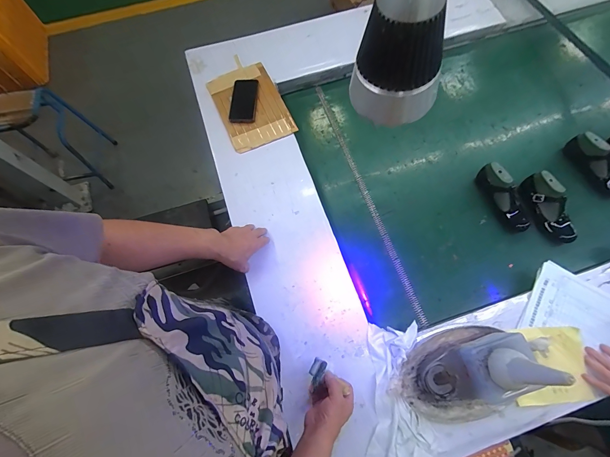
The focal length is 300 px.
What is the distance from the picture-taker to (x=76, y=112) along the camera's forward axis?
1.927m

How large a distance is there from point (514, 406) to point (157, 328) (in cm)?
75.6

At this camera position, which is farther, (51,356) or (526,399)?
(526,399)

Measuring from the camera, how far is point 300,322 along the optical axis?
0.708 meters

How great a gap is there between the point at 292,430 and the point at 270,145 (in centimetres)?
74.6

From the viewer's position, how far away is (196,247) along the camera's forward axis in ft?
1.888

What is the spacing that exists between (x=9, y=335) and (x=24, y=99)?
1.970 m

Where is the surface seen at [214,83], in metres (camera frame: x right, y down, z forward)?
(-0.305, -0.491, 1.031)

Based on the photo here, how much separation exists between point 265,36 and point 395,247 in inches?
37.24

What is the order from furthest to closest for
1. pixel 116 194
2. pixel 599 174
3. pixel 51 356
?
pixel 116 194 → pixel 599 174 → pixel 51 356

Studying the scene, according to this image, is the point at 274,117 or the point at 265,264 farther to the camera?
the point at 274,117

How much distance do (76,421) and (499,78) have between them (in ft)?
4.596

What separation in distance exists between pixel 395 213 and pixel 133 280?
0.723 m

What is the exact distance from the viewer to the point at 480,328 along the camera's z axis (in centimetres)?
67.6

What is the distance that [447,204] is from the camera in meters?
0.874

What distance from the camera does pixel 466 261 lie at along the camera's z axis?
79.6cm

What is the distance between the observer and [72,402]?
168mm

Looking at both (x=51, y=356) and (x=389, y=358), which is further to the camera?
(x=389, y=358)

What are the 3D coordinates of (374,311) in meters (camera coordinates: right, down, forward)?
(0.182, 0.218, 0.764)

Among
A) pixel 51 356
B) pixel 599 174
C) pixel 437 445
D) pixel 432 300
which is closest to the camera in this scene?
pixel 51 356

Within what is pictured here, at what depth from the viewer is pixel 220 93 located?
1.009 m

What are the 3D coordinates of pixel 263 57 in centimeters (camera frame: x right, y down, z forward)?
(-16.6, -69.7, 124.2)

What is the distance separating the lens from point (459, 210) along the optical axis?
2.838 feet
